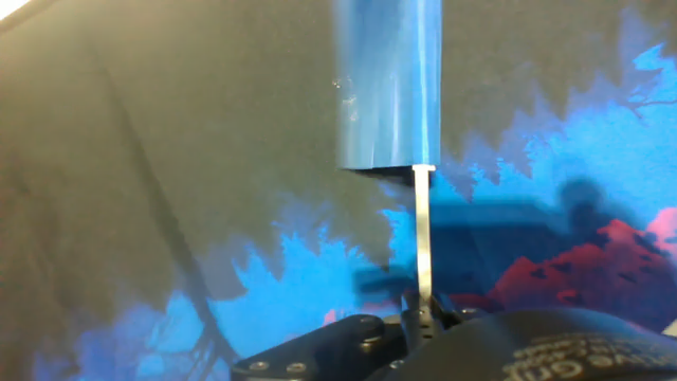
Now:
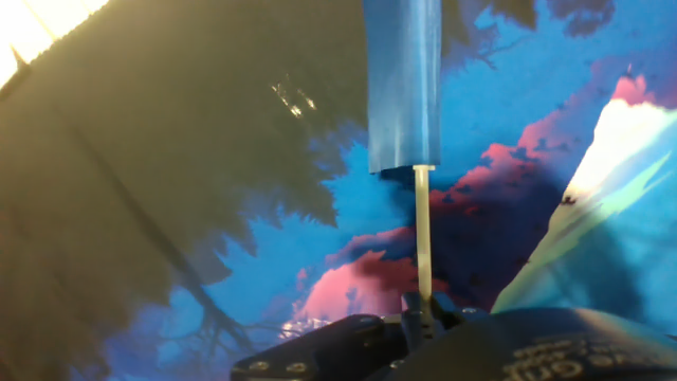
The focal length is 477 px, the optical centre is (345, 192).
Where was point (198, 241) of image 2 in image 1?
[217, 245]
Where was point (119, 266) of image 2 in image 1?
[118, 250]
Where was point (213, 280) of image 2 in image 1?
[222, 298]
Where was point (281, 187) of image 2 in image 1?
[332, 206]
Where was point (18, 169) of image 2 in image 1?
[33, 110]
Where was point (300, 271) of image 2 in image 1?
[329, 313]
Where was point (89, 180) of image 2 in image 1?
[109, 141]
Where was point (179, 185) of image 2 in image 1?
[211, 173]
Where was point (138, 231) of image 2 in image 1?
[150, 215]
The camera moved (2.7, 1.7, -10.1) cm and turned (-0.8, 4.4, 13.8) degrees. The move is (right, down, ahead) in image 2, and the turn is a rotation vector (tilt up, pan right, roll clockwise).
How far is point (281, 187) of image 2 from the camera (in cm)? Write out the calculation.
Match in image 1: (332, 206)
Lens distortion: small
Corrected for the turn = (332, 206) rotated by (0.8, -4.4, -13.8) degrees = (298, 207)
Parallax in y = 207 − 187 = 20 px
Pixels from centre = 207 − 192 = 15 px
Depth = (focal length × move down − pixels from centre × move ahead) ÷ parallax = (477 × 1.7 − 15 × (-10.1)) ÷ 20 = (810.9 − (-151.5)) ÷ 20 = 962.4 ÷ 20 = 48.1 cm
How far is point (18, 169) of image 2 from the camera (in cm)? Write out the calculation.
Match in image 1: (33, 110)
Lens distortion: small
Corrected for the turn = (33, 110) rotated by (0.8, -4.4, -13.8) degrees = (-35, 184)
Parallax in x = -35 − 18 = -53 px
Pixels from centre = -35 − 345 = -380 px
Depth = (focal length × move right − pixels from centre × move ahead) ÷ parallax = (477 × 2.7 − (-380) × (-10.1)) ÷ (-53) = (1287.9 − 3838) ÷ (-53) = -2550.1 ÷ (-53) = 48.1 cm
